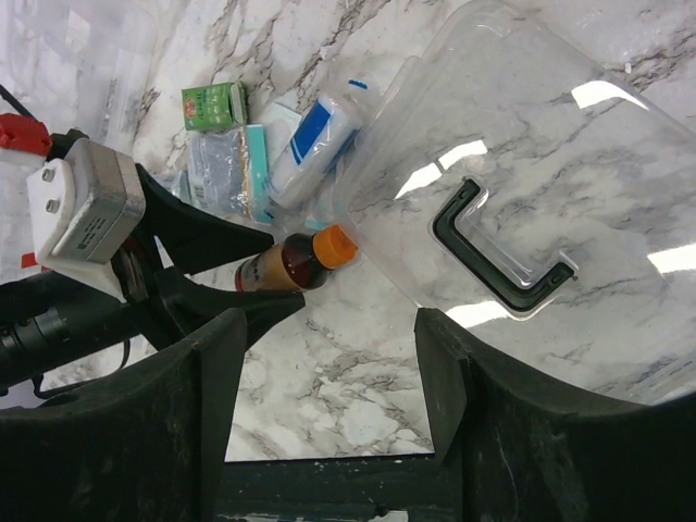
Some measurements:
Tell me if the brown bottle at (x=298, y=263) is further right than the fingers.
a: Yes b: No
b
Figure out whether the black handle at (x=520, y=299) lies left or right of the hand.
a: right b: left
a
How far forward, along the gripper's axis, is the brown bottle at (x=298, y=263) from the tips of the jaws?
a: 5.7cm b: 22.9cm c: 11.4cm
c
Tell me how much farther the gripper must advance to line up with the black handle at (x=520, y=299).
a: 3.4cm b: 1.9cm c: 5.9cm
c
